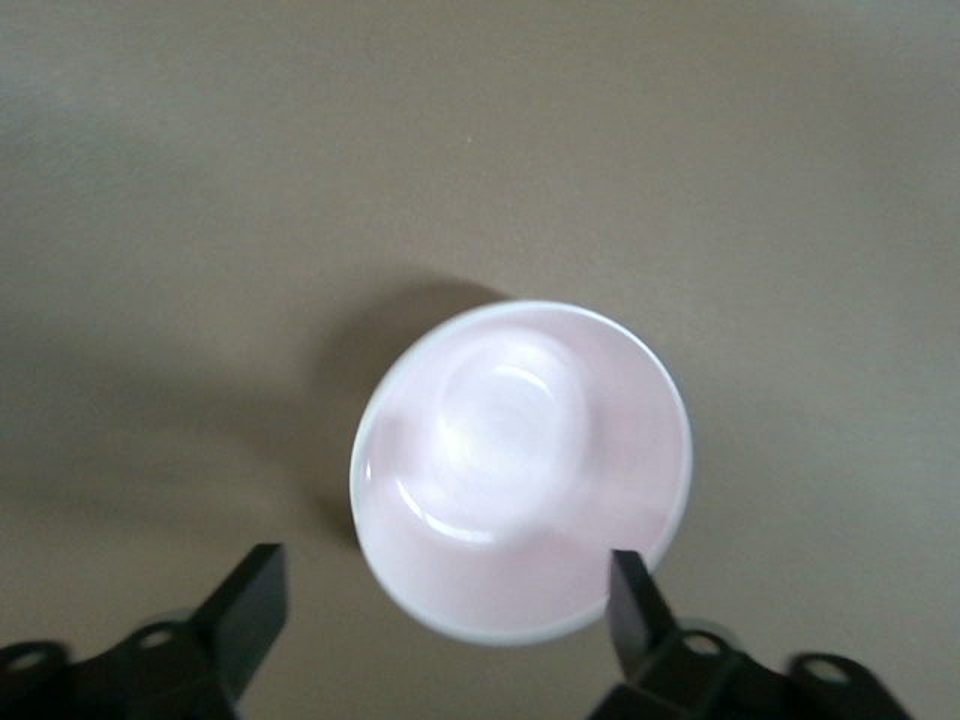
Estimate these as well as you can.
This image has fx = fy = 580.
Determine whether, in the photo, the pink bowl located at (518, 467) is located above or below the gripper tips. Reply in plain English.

The pink bowl located at (518, 467) appears above the gripper tips in the photo.

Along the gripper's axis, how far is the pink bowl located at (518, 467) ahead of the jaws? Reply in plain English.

The remaining forward travel before the fingers are even with the pink bowl located at (518, 467) is 6.7 cm.

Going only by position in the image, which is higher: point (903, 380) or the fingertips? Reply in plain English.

In the image, point (903, 380) appears higher than the fingertips.

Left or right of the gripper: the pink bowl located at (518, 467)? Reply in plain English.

The lateral correction needed for the pink bowl located at (518, 467) is to the right.

